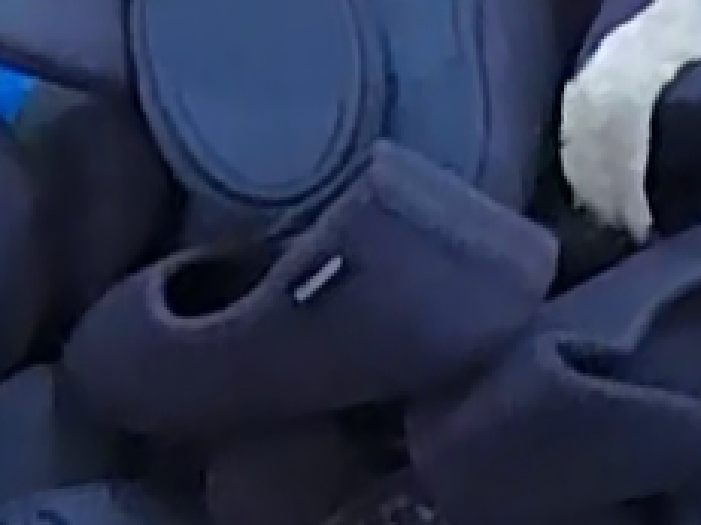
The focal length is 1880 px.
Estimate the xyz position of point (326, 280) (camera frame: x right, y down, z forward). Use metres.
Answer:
(-0.009, 0.006, 0.662)

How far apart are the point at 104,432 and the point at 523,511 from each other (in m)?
0.199

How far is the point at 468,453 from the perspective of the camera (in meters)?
0.664

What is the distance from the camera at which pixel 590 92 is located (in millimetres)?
740

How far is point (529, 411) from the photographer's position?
2.141 ft

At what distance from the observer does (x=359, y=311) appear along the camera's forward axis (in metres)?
0.677

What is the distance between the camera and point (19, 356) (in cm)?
82.3

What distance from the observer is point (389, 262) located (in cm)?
66.0

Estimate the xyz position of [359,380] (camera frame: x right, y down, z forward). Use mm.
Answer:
(3, 44, 709)

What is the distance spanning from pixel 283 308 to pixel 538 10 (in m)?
0.211

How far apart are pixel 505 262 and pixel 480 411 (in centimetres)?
5.2

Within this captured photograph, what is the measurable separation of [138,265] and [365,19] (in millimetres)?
148

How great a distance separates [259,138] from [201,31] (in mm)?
53

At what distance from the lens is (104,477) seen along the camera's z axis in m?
0.797

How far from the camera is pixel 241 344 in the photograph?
2.298ft

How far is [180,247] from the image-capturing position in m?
0.784

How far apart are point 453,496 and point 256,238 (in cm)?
14.8

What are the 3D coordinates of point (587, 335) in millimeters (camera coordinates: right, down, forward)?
(84, 26, 673)
